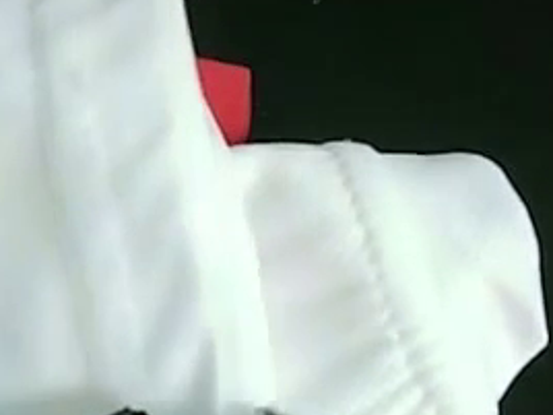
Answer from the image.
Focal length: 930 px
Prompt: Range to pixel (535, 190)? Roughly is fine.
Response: 22 centimeters

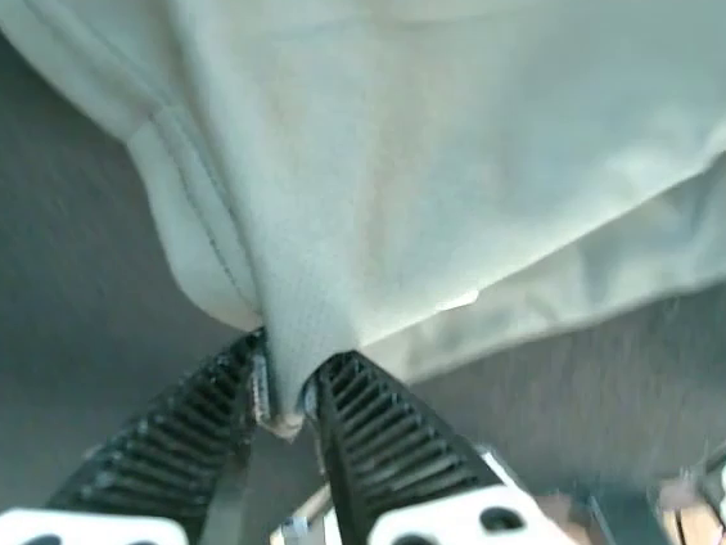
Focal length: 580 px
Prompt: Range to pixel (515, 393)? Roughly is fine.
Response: 25 centimeters

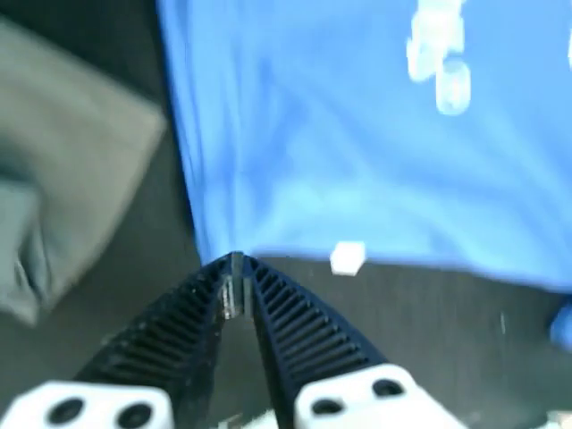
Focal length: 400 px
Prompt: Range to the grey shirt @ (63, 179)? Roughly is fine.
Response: 19 centimeters

